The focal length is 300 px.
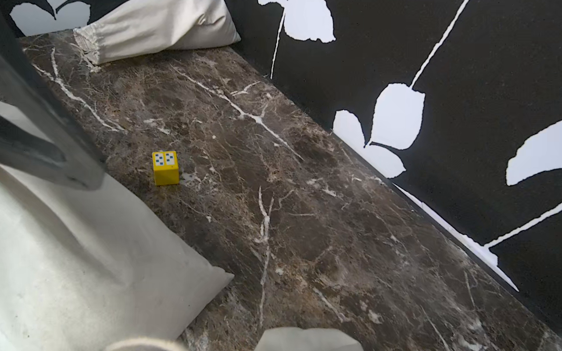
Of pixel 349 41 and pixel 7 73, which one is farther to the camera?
pixel 349 41

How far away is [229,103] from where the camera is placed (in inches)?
19.34

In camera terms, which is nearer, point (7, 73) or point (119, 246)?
point (7, 73)

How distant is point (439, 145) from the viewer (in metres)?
0.443

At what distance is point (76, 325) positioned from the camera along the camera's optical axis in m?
0.164

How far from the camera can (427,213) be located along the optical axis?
0.476 m

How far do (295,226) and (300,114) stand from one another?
214 millimetres

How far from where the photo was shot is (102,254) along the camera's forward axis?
18.4 centimetres

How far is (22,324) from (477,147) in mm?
491

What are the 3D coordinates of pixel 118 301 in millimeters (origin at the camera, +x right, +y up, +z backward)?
(-109, -79, -178)

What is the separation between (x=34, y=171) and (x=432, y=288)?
1.329 feet

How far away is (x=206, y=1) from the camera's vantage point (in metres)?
0.502

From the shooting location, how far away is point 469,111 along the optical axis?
0.407 meters

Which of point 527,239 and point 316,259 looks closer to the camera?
point 316,259

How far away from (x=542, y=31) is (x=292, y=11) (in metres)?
0.319

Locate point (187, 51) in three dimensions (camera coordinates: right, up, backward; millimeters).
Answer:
(-179, 217, -556)

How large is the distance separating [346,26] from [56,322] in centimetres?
48.4

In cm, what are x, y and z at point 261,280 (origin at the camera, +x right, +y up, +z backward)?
(-2.3, -10.8, -31.6)

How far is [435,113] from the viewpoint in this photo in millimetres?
432

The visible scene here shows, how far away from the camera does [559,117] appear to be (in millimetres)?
356

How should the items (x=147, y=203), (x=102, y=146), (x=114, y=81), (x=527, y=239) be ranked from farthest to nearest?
(x=114, y=81) > (x=527, y=239) > (x=102, y=146) > (x=147, y=203)

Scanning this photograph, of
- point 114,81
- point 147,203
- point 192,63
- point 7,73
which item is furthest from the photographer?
point 192,63

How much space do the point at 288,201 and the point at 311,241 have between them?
0.059 m
